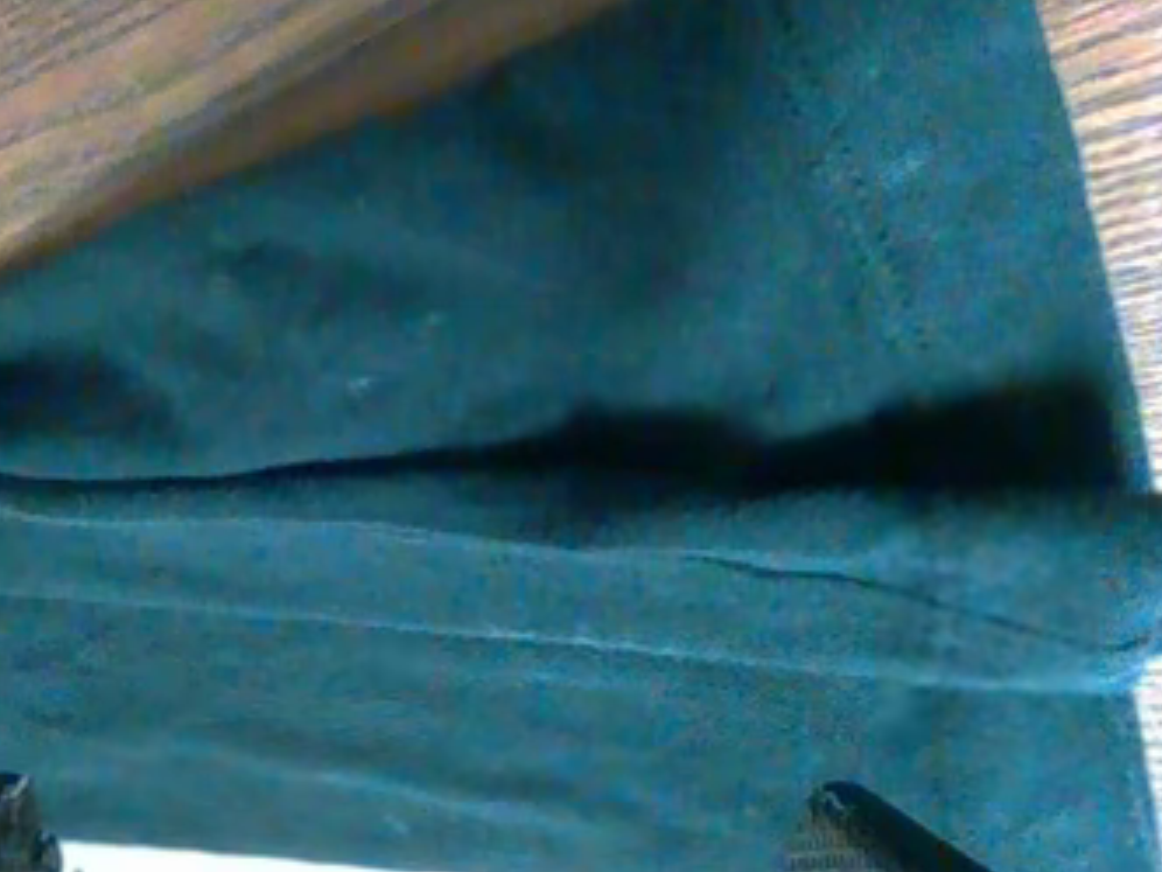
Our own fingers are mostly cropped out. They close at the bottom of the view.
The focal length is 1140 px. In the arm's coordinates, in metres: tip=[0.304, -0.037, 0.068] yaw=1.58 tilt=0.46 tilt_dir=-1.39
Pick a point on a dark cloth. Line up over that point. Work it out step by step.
Dark cloth: pixel (509, 499)
Going straight down, the gripper lands at: (664, 432)
Offset right in the picture ≈ -0.020 m
Offset up in the picture ≈ -0.013 m
Picture right, in the arm's axes = (cos(yaw), sin(yaw)) = (cos(1.58), sin(1.58)) = (-0.009, 1.000)
Picture up, in the arm's axes = (-sin(yaw), cos(yaw)) = (-1.000, -0.009)
Move = offset right × picture right + offset up × picture up = -0.020 × (-0.009, 1.000) + (-0.013) × (-1.000, -0.009) = (0.013, -0.020) m
New position = tip + move = (0.304, -0.037) + (0.013, -0.020) = (0.317, -0.057) m
Length of the move = √(0.013² + (-0.020)²) = 0.024 m
Lined up to begin with (within 0.02 m)? 0.024 ≥ 0.02, so no
